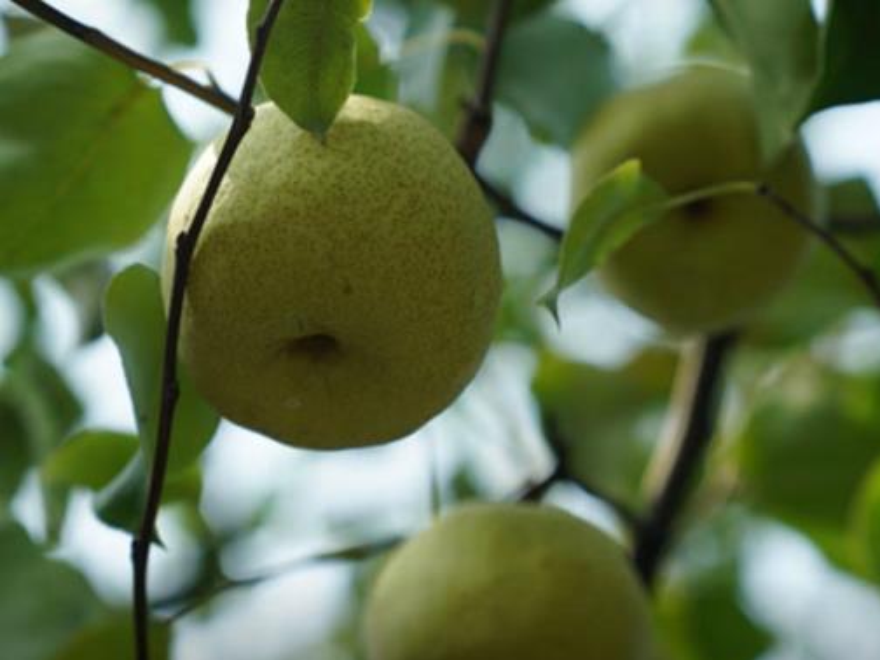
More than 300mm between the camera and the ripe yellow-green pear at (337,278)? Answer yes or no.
yes
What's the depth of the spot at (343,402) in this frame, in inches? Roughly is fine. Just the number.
22
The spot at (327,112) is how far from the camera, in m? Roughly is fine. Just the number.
0.54
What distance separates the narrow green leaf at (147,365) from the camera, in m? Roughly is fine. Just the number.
0.57
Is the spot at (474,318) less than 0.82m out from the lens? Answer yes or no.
yes
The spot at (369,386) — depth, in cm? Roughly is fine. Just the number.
56
